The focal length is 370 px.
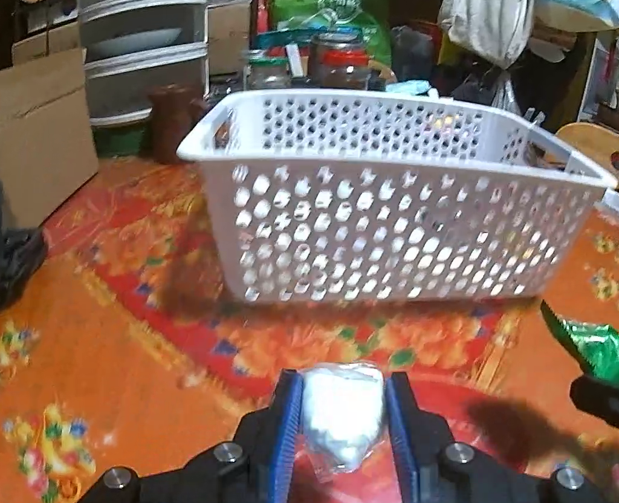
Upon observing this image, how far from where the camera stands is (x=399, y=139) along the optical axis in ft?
1.272

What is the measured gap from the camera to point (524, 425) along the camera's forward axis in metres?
0.185

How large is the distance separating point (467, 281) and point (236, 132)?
0.808 feet

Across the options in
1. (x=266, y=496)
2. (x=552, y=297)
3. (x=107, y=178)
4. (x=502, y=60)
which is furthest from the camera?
(x=502, y=60)

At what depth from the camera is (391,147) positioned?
39.2 centimetres

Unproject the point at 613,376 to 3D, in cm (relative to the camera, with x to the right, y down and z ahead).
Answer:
(14.7, 5.8, 12.8)

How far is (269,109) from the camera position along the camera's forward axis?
0.364 metres

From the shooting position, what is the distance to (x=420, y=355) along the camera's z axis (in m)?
0.238

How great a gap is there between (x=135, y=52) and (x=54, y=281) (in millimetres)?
421

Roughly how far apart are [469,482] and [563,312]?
28.6 cm

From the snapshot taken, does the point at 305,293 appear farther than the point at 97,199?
No

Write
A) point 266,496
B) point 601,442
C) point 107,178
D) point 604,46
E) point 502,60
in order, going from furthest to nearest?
point 604,46
point 502,60
point 107,178
point 601,442
point 266,496

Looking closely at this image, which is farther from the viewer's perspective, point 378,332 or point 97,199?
point 97,199

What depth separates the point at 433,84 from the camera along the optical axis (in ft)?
3.697

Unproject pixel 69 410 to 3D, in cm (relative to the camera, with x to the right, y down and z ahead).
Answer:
(-16.0, 9.7, 19.0)

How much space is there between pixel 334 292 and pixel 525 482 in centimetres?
19.9

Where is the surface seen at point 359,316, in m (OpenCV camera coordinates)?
(0.036, 0.048, 0.269)

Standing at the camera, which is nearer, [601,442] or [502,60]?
[601,442]

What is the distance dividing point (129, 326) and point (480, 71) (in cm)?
109.9

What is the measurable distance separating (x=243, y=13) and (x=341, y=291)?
0.932 metres

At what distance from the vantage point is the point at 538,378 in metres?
0.215

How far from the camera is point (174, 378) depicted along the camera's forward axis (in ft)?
0.719

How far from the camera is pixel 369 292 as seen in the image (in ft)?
0.841
